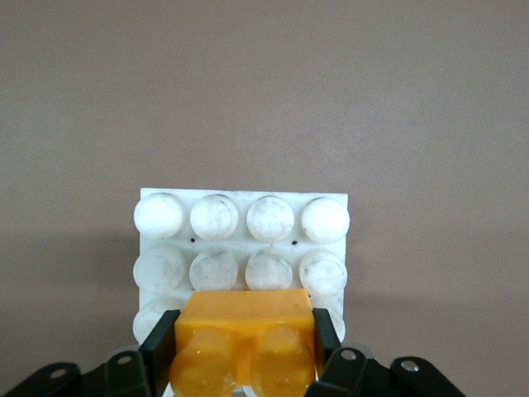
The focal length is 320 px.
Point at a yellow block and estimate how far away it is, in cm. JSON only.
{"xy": [241, 338], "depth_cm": 12.6}
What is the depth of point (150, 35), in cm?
19.6
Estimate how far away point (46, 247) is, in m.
0.201
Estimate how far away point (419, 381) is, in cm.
9.6
